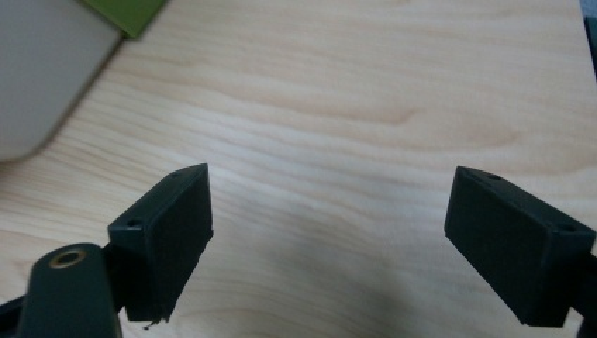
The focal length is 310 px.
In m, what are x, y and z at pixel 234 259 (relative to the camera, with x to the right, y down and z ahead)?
(-0.027, 0.039, 0.130)

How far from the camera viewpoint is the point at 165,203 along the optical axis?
2.84 inches

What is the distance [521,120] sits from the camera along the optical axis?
0.160 meters

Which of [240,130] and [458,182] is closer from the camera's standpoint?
[458,182]

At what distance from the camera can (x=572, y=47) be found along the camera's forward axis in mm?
184

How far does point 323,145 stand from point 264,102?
0.043 metres

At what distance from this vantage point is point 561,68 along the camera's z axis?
0.176 meters

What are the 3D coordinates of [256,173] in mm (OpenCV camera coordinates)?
(-20, 3, 149)

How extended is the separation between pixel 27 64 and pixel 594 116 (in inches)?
11.13

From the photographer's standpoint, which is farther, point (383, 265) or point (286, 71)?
point (286, 71)

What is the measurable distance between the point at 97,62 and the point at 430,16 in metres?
0.210

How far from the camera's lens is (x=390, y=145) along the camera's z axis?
155mm

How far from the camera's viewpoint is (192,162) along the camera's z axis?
15.3 cm

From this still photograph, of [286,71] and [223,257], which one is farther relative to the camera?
[286,71]

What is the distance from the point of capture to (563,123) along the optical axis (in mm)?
158

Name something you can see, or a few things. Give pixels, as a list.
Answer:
- green lid (127,13)

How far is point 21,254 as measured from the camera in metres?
0.133

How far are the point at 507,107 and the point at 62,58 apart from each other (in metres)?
0.236
